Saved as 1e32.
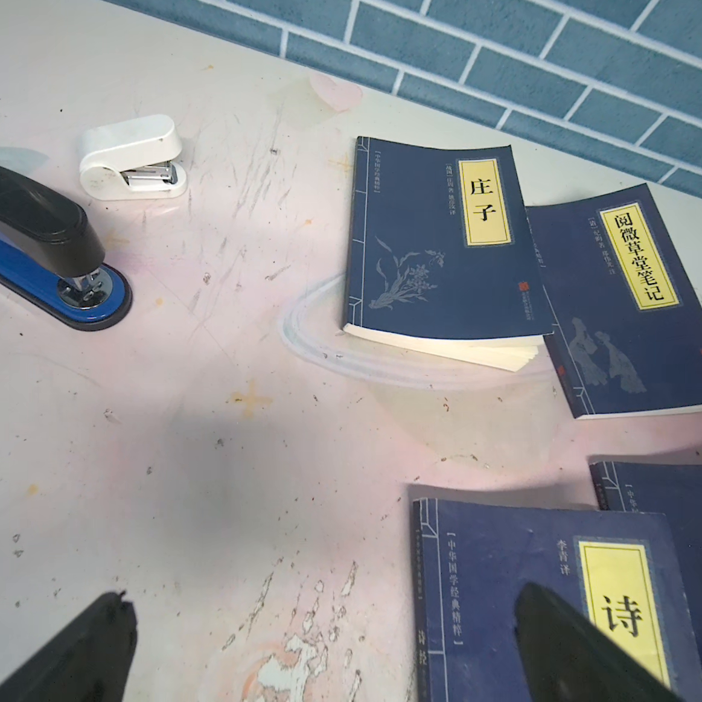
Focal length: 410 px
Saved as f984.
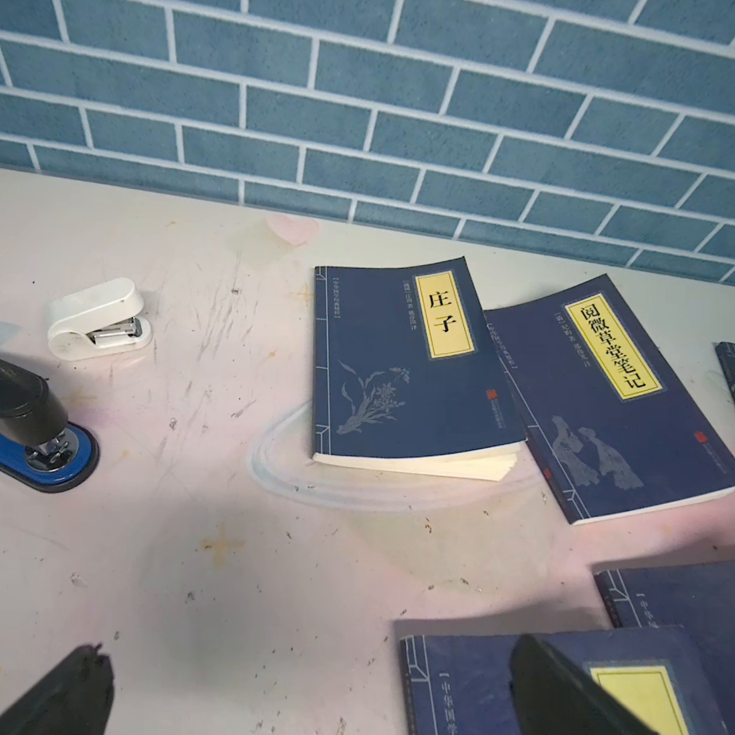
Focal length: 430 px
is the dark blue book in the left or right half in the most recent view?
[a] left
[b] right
b
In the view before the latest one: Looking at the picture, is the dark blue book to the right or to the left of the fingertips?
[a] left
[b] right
b
